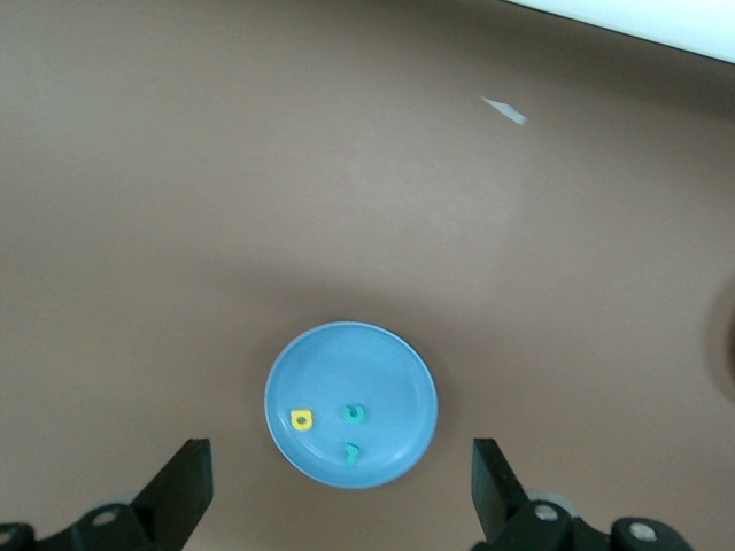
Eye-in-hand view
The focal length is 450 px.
From the end effector fingertips to the blue plate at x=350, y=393 it is 37.2 centimeters.
